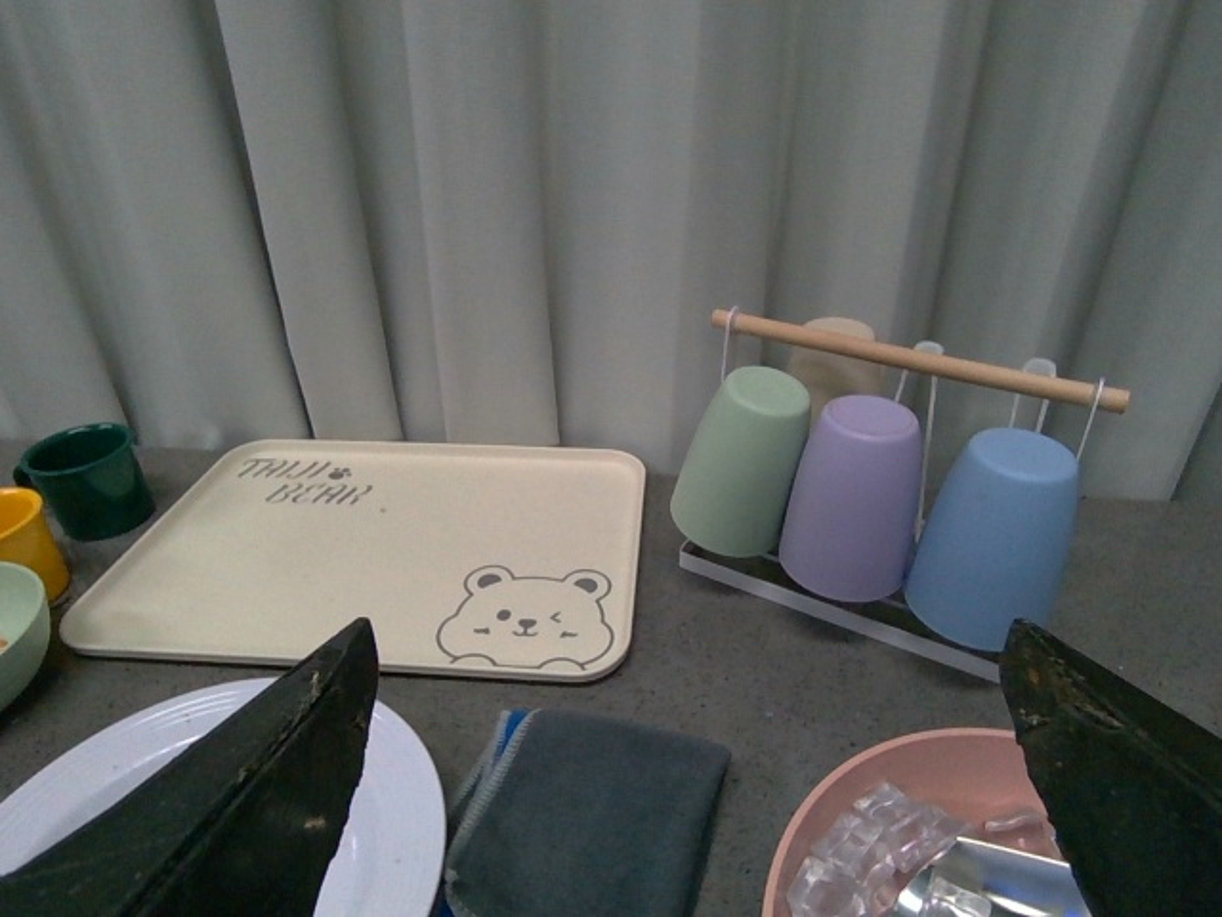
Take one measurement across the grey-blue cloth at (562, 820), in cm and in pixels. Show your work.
Actual size ≈ 12.7 cm
Edge pixels: (457, 804), (707, 844)
Apparent size = √((707 - 457)² + (844 - 804)²) = 253 px
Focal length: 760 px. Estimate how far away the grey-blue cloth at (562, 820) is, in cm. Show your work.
Distance = focal length × actual size / apparent size = 760 × 12.7 / 253 = 38.2 cm
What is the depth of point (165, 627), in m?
0.51
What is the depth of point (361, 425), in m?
0.70
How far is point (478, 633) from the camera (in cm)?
50.4
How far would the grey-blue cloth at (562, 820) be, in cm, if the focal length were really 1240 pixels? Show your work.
Distance = focal length × actual size / apparent size = 1240 × 12.7 / 253 = 62.2 cm
